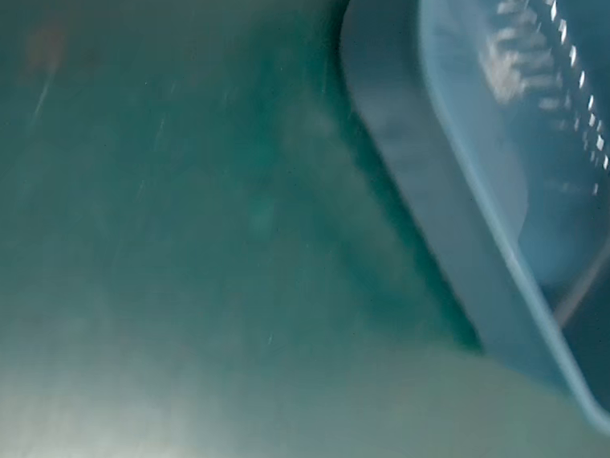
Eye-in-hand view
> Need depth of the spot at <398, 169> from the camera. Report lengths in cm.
25.2
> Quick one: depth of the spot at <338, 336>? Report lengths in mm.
263
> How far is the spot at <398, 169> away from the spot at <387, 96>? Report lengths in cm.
4.0
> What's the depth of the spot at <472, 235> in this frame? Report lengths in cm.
23.3
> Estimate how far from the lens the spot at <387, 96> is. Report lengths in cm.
22.2
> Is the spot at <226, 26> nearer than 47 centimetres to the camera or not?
Yes.
